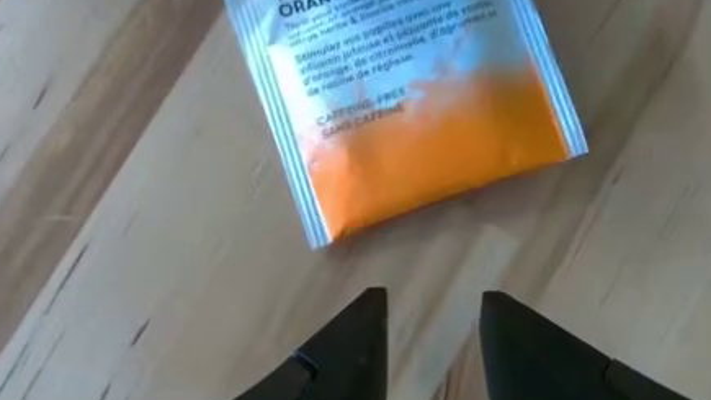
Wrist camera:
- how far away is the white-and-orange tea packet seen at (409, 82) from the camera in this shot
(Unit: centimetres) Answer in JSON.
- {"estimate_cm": 11.5}
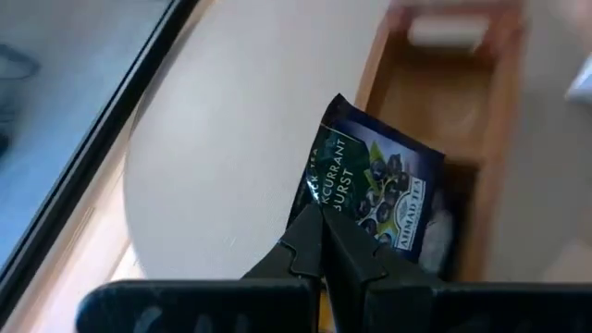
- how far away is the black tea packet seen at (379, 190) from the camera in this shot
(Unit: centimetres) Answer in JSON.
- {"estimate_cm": 13.3}
